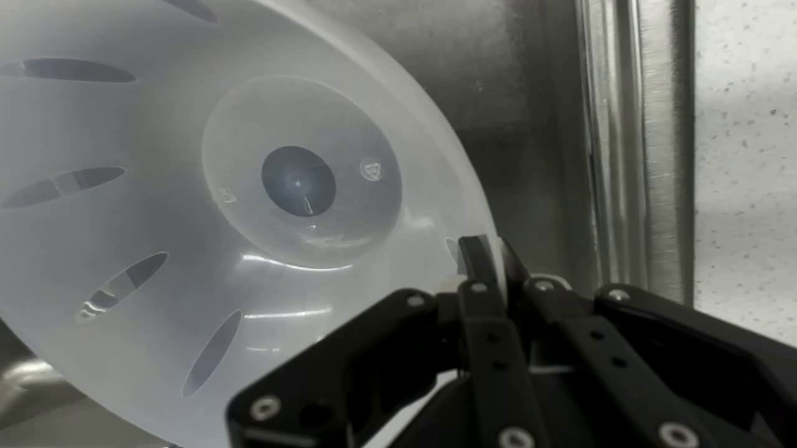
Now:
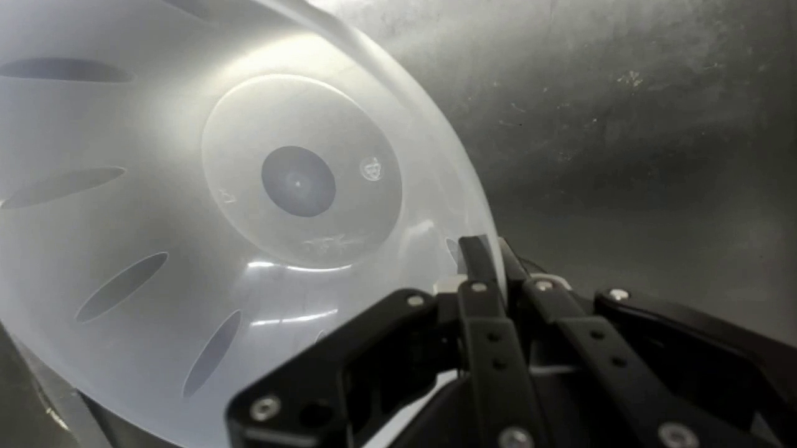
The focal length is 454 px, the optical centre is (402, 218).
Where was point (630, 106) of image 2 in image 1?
[477, 103]
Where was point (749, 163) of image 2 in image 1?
[545, 145]
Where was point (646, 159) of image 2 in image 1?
[486, 137]
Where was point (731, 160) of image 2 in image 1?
[535, 142]
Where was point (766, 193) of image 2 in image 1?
[554, 164]
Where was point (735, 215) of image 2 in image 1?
[538, 177]
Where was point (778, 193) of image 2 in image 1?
[560, 165]
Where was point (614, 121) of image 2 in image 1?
[468, 112]
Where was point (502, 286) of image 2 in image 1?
on the gripper
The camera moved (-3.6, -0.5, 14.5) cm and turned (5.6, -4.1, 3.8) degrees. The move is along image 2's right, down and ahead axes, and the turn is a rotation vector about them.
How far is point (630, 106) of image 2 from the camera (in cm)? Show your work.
Match in image 1: (477, 103)
Lens distortion: small
With the camera's turn undone = (477, 103) rotated by (-5.6, 4.1, -3.8) degrees = (503, 142)
Parallax in x = 503 − 630 = -127 px
Pixels from centre = 503 − 402 = 101 px
Depth = (focal length × move right − pixels from centre × move ahead) / parallax = (454 × (-3.6) − 101 × 14.5) / (-127) = (-1634.4 − 1464.5) / (-127) = -3098.9 / (-127) = 24.4 cm
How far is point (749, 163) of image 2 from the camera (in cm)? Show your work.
Match in image 1: (545, 145)
Lens distortion: small
With the camera's turn undone = (545, 145) rotated by (-5.6, 4.1, -3.8) degrees = (576, 178)
Parallax in x = 576 − 749 = -173 px
Pixels from centre = 576 − 402 = 174 px
Depth = (focal length × move right − pixels from centre × move ahead) / parallax = (454 × (-3.6) − 174 × 14.5) / (-173) = (-1634.4 − 2523) / (-173) = -4157.4 / (-173) = 24.0 cm
